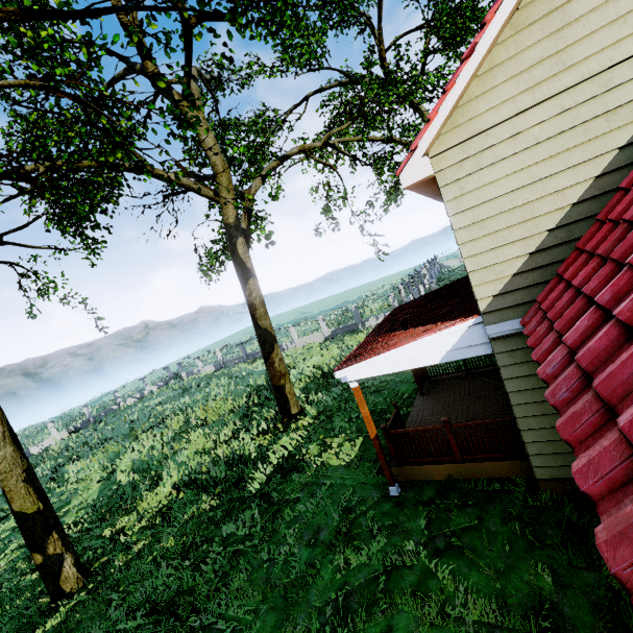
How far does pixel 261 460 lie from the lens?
37.6ft

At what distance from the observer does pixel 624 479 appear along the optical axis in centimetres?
191

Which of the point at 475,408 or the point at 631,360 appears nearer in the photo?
the point at 631,360

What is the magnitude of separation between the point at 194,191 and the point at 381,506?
1286cm

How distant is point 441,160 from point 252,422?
44.7 feet

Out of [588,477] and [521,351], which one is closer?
[588,477]

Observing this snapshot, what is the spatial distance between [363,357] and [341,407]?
7.02m

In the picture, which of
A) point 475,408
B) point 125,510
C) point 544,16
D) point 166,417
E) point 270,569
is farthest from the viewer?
point 166,417

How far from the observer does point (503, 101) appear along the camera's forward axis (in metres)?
4.93

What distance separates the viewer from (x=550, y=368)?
136 inches

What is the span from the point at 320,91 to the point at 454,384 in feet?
110

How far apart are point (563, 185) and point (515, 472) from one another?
5478 mm

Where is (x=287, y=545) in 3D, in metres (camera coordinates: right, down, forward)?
(-0.64, 5.00, 7.26)

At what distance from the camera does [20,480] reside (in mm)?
8577

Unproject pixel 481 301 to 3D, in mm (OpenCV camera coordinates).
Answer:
(2830, -248, 5745)

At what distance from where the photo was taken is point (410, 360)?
21.7 feet

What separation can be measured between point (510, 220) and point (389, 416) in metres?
7.90

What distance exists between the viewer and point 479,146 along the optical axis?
17.0 feet

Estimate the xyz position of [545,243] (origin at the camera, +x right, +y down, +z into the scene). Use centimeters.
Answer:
(352, -112, 514)

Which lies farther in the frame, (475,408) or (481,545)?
(475,408)

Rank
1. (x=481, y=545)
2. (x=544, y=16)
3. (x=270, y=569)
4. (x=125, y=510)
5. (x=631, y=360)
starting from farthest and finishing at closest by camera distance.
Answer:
1. (x=125, y=510)
2. (x=270, y=569)
3. (x=481, y=545)
4. (x=544, y=16)
5. (x=631, y=360)

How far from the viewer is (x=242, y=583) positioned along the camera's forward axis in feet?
22.3

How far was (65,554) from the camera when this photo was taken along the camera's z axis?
342 inches
